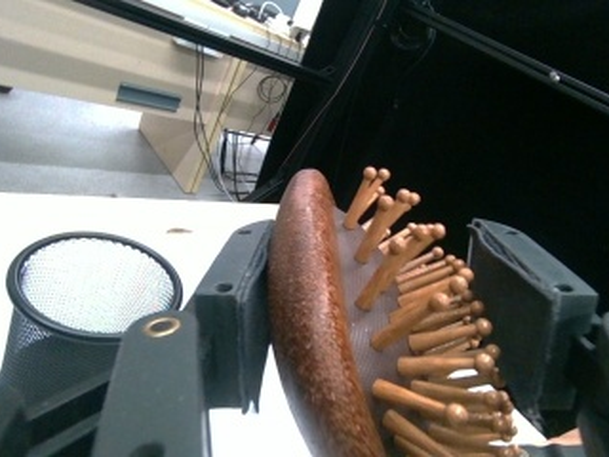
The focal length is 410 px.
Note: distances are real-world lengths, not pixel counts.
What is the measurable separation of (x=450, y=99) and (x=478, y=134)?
0.515 ft

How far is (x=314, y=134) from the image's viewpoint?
57.77 inches

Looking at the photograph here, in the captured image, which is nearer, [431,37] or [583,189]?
[583,189]

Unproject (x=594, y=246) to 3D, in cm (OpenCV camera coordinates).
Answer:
(76.2, 4.7, 103.2)

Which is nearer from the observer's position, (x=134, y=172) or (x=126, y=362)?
(x=126, y=362)

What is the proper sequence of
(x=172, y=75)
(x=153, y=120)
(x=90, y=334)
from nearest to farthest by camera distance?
(x=90, y=334) → (x=172, y=75) → (x=153, y=120)

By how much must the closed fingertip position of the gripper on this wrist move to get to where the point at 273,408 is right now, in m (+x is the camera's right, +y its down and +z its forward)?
(-0.042, 0.140, 0.226)

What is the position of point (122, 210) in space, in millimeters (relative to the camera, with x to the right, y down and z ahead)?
(-211, -21, 495)

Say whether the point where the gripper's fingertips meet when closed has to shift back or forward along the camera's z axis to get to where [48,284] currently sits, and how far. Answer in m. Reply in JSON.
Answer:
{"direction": "forward", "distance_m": 0.129}

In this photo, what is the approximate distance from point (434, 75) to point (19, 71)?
1.253 metres

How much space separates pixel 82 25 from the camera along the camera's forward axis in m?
1.210

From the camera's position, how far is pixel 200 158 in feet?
5.604

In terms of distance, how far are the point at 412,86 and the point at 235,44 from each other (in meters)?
0.638

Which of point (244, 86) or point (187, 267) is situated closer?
point (187, 267)

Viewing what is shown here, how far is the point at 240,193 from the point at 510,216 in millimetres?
1148

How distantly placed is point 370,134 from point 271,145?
1.226ft

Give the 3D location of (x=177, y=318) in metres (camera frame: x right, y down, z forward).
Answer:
(-0.021, 0.015, 0.070)

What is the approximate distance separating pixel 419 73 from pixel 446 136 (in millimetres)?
249

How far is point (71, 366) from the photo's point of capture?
22.3 cm

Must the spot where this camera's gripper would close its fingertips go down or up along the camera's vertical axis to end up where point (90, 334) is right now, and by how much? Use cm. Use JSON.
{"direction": "down", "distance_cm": 4.5}

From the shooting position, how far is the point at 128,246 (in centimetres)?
27.9

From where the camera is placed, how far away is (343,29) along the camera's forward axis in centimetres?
134.2

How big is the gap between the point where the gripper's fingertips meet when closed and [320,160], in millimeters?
1482

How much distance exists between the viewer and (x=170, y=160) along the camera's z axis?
1851mm

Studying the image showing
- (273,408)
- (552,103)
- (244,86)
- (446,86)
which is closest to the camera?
(273,408)

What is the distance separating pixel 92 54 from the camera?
50.14 inches

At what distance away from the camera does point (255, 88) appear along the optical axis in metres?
1.646
